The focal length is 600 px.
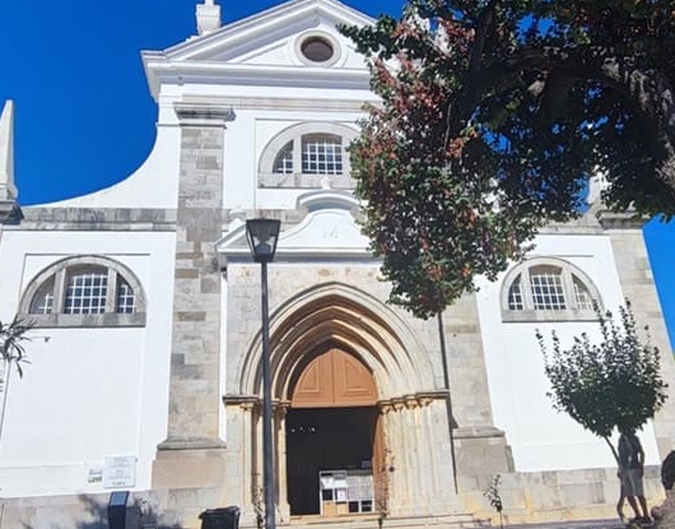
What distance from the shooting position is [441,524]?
1117cm

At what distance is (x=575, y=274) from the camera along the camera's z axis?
14.6m

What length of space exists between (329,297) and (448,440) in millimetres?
3845

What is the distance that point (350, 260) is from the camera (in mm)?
13174

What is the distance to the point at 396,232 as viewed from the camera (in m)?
8.12

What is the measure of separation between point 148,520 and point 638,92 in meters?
10.4

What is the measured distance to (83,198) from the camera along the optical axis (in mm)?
13514

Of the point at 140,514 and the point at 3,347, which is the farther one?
the point at 140,514

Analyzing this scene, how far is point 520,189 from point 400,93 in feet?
6.87

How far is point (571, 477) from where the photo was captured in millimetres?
12571

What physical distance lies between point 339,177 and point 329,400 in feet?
17.7

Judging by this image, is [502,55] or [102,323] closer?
[502,55]

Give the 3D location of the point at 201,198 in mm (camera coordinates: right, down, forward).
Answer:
(-3157, -1539, 13818)

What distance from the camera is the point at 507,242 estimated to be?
7932 mm

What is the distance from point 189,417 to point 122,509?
2.00 metres

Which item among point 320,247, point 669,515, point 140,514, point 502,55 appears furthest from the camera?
point 320,247

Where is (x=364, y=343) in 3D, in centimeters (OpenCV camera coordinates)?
(61, 176, 1325)

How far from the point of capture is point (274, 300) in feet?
41.4

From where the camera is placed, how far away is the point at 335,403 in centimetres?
1299

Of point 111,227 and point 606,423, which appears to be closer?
point 606,423

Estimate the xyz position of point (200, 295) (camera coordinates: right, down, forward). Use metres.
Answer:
(-2.97, 0.66, 12.82)

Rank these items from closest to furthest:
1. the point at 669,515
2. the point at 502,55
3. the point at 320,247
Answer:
1. the point at 669,515
2. the point at 502,55
3. the point at 320,247

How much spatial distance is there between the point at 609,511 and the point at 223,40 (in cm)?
1445
